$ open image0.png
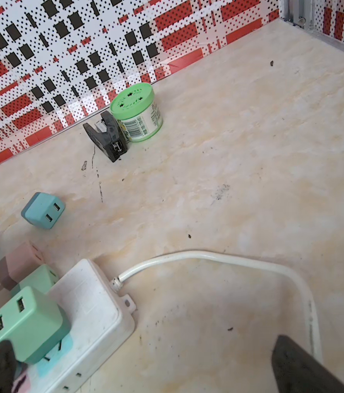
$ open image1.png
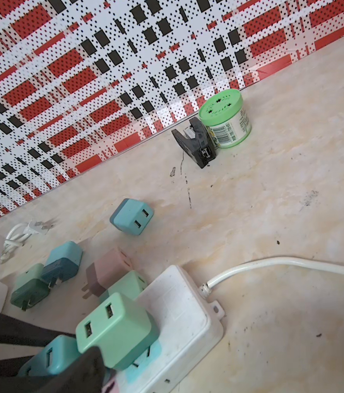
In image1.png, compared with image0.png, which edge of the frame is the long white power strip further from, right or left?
left
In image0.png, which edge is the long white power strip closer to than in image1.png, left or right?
left
